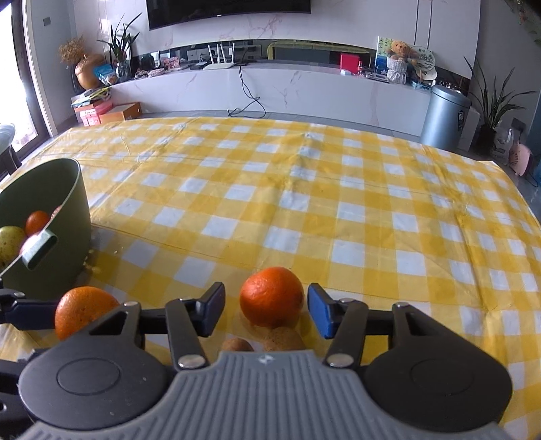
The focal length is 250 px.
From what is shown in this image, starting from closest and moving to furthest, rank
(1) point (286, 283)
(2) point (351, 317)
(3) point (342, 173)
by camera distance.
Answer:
(2) point (351, 317) < (1) point (286, 283) < (3) point (342, 173)

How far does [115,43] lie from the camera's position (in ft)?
4.57

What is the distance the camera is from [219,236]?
9.25 inches

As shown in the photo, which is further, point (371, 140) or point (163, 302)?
point (371, 140)

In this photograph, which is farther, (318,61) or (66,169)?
(318,61)

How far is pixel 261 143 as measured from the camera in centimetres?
36.5

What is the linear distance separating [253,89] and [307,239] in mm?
1508

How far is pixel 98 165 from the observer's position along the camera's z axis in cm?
35.4

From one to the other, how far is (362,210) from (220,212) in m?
0.15

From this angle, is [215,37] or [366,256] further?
[215,37]

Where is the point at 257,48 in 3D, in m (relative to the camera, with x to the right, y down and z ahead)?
(-0.065, -1.256, 1.454)

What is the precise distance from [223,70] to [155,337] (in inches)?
64.93

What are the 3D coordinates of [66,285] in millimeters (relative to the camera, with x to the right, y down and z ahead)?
(-182, 52, 173)

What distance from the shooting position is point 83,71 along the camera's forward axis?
145.2cm

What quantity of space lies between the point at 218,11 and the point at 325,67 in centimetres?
82.8

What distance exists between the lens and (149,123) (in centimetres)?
46.7

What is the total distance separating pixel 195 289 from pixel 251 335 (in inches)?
2.33

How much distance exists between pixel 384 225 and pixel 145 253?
237mm

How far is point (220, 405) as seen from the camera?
0.128 feet

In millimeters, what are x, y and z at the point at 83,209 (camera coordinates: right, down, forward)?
(-167, -17, 187)

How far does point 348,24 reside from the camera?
1.17m

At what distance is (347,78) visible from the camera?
4.107ft

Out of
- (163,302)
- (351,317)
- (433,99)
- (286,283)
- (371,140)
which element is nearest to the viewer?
(351,317)
